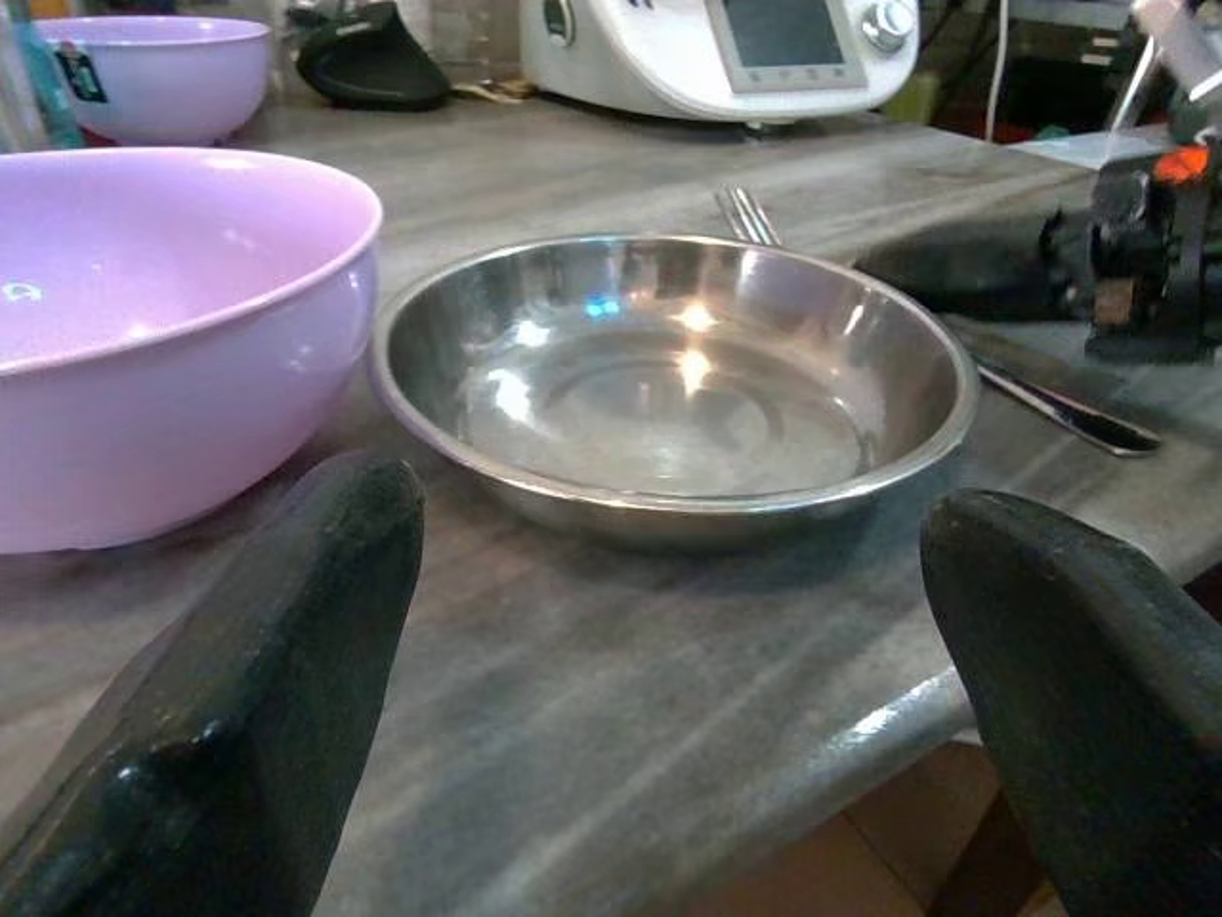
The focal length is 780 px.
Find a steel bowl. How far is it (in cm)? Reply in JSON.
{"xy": [667, 394], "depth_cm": 24.1}
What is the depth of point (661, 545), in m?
0.175
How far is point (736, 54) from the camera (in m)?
0.524
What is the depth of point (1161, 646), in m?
0.065
